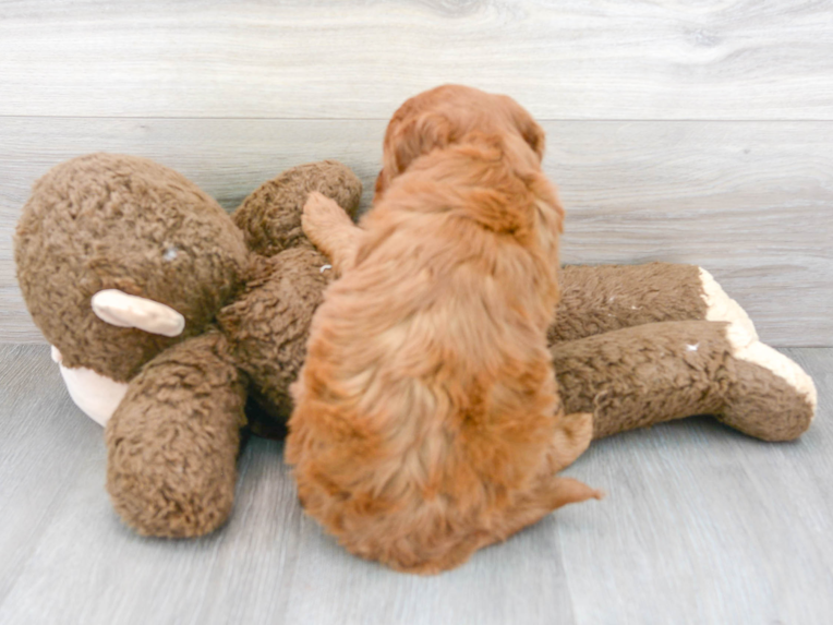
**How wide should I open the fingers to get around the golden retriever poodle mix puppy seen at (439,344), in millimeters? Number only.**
143

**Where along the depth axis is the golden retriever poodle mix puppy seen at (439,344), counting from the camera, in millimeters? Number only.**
565

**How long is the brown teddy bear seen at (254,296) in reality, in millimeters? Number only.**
542

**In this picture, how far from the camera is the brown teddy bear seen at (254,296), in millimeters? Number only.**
682

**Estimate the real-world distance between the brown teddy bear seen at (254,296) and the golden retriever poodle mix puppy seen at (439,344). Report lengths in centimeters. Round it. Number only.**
18

